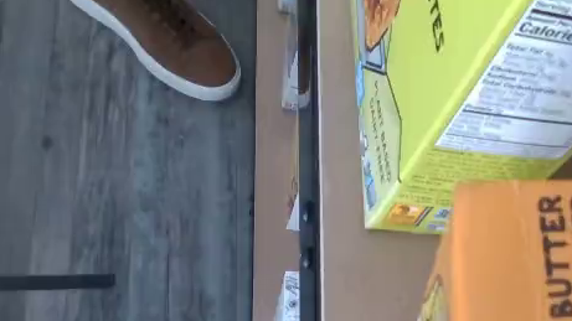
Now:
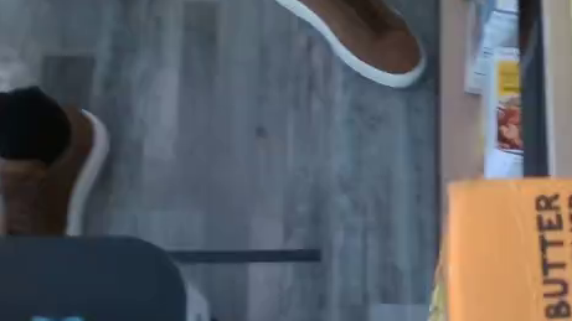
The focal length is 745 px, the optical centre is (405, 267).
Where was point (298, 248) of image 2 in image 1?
[88, 273]
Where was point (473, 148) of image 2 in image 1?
[289, 167]
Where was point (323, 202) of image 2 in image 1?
[120, 222]
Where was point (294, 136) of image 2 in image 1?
[88, 148]
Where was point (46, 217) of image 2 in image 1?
out of view
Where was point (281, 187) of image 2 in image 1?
[69, 204]
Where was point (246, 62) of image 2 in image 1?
[33, 65]
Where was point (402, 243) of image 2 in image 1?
[211, 268]
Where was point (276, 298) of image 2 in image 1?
out of view
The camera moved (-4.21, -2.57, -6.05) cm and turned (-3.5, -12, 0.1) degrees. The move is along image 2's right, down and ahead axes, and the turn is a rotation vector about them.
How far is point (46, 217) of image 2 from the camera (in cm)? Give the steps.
Same point in image 1: out of view, so can't triangulate
Estimated depth ≈ 108.9 cm
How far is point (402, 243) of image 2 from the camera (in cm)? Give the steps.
Same point in image 1: (211, 268)
Lens distortion: small
Without the rotation = (211, 268) rotated by (3.5, 12, -0.1) degrees = (371, 223)
Parallax in x = 371 - 402 = -31 px
Pixels from centre = 371 - 405 = -34 px
Depth = (focal length * move right - pixels from centre * move ahead) / parallax = (745 * (-4.21) - (-34) * (-6.05)) / (-31) = (-3136.45 - 205.7) / (-31) = -3342.15 / (-31) = 107.8 cm
